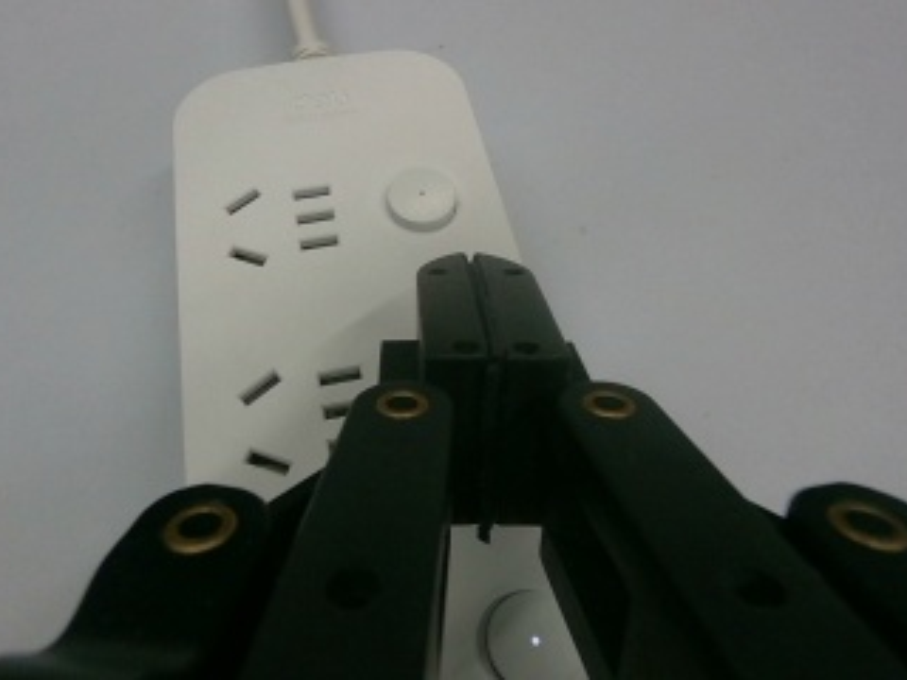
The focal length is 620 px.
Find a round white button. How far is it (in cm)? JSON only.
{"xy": [420, 199], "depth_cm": 12.6}
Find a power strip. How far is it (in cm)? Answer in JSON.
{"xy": [279, 284], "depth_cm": 11.9}
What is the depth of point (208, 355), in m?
0.113
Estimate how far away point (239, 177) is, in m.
0.130
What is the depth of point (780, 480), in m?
0.138
